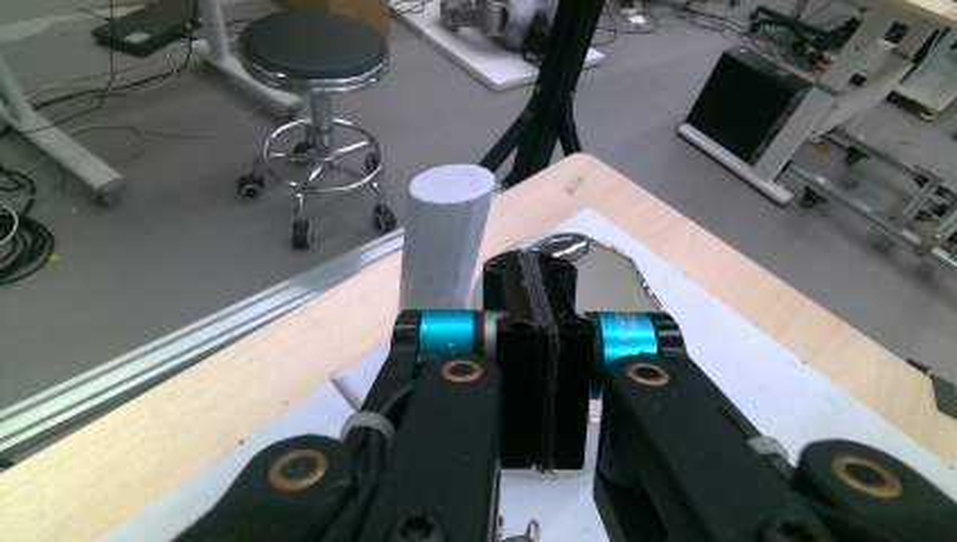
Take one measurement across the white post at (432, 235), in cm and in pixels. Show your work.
True size ~ 1.9 cm
Edge pixels: (405, 232), (481, 241)
Apparent size = sqrt((481 - 405)**2 + (241 - 232)**2) = 77 px
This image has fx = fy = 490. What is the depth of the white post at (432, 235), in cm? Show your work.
Distance from the camera = focal length * true size / apparent size = 490 * 1.9 / 77 = 12.1 cm
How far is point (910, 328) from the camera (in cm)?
144.5
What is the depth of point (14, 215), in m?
1.110
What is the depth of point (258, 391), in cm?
35.3
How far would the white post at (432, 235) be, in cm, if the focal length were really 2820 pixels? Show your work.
Distance from the camera = focal length * true size / apparent size = 2820 * 1.9 / 77 = 69.6 cm
